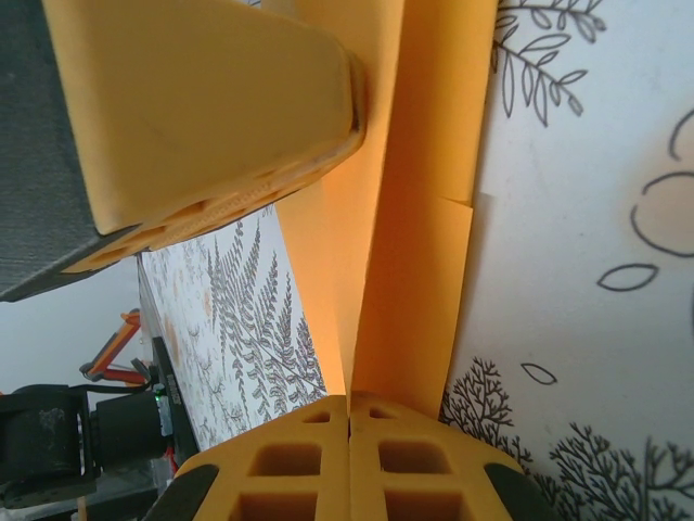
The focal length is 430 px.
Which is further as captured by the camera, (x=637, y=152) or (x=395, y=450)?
(x=395, y=450)

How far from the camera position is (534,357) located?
64 mm

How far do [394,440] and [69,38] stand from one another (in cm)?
7.2

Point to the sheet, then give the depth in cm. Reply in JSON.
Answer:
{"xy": [423, 216], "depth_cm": 7.4}

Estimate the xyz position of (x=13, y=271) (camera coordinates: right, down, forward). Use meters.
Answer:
(-0.049, 0.002, 0.062)

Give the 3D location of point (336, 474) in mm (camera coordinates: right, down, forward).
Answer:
(-2, 31, 61)

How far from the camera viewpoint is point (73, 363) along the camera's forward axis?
0.65 metres

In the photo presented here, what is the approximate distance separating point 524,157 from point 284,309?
103mm

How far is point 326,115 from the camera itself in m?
0.06

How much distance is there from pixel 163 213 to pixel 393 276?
0.04 meters

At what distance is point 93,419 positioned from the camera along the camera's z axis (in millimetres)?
362

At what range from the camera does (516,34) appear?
6.0 cm

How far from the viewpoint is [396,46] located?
66mm

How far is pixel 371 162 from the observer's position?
73mm

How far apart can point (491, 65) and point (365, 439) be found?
62 mm

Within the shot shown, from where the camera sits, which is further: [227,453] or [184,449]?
[184,449]

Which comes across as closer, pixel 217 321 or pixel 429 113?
pixel 429 113

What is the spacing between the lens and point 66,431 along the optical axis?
0.34 metres
